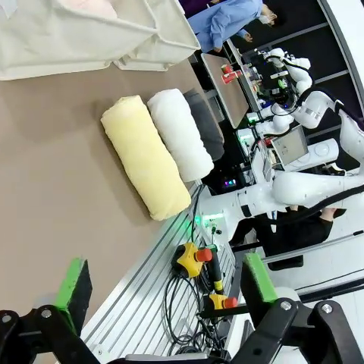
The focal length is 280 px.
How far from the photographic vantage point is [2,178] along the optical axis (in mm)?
256

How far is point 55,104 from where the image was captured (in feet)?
1.18

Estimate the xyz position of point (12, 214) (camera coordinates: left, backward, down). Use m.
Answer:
(0.181, -0.255, 0.034)

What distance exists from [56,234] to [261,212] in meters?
0.79

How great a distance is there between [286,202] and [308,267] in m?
2.28

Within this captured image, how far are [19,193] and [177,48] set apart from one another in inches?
19.23

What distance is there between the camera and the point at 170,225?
2.699ft

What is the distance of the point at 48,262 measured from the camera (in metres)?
0.28

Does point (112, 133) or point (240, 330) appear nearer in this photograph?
point (112, 133)

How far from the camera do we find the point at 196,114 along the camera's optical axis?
2.418 feet

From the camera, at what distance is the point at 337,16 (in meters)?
3.13

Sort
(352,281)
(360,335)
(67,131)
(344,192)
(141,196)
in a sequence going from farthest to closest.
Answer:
(360,335), (344,192), (352,281), (141,196), (67,131)

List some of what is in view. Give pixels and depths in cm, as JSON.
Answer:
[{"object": "yellow towel", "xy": [143, 155], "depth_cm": 43.5}]

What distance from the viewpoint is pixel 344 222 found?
3.03 meters

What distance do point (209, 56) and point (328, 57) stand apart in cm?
282.6

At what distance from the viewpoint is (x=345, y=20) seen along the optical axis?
10.108 ft

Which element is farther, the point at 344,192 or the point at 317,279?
the point at 317,279

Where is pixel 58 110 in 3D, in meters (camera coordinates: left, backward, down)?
(0.176, -0.360, -0.104)
